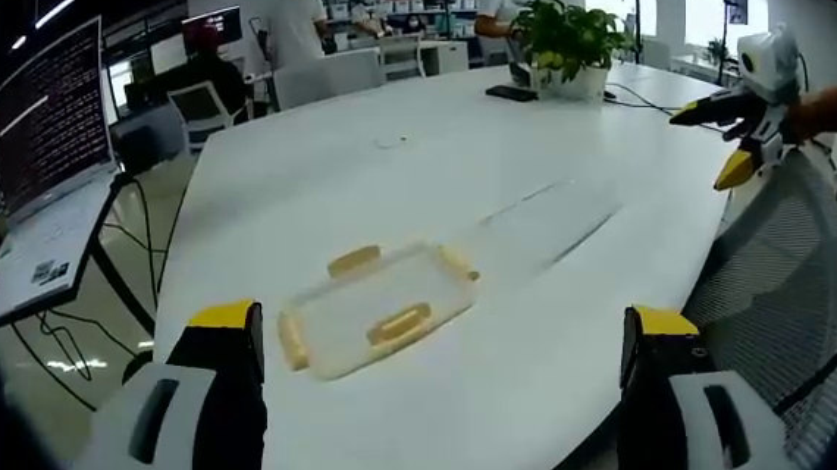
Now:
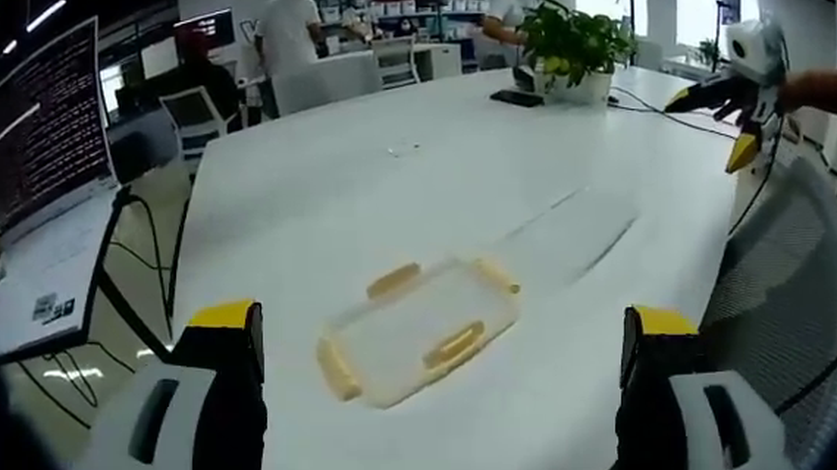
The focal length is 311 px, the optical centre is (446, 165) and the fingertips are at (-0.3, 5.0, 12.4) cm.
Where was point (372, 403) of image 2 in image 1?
[318, 375]
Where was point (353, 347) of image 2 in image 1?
[308, 321]
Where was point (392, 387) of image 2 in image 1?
[340, 361]
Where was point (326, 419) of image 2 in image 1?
[276, 387]
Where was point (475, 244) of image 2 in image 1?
[447, 230]
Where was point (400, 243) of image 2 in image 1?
[371, 227]
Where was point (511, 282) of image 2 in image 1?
[470, 269]
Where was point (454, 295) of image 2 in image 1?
[413, 280]
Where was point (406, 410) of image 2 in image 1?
[351, 384]
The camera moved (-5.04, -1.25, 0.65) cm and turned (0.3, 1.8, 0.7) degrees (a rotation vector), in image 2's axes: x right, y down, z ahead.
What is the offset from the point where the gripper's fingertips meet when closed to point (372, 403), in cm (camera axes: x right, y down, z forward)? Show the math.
In image 1: (318, 375)
Lens distortion: too large to triangulate
Depth by eye: about 19.2 cm
Right of the camera: about -6.0 cm
Down from the camera: about 19.2 cm
Offset = (right, down, depth) - fingertips = (-6.0, 19.2, 19.2) - (-0.3, 5.0, 12.4) = (-5.7, 14.2, 6.8) cm
Between the fingers? no
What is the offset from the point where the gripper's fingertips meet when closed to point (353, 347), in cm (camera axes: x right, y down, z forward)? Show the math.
In image 1: (308, 321)
Lens distortion: too large to triangulate
Depth by eye: about 24.4 cm
Right of the camera: about -8.6 cm
Down from the camera: about 16.8 cm
Offset = (right, down, depth) - fingertips = (-8.6, 16.8, 24.4) - (-0.3, 5.0, 12.4) = (-8.3, 11.8, 12.0) cm
Between the fingers? no
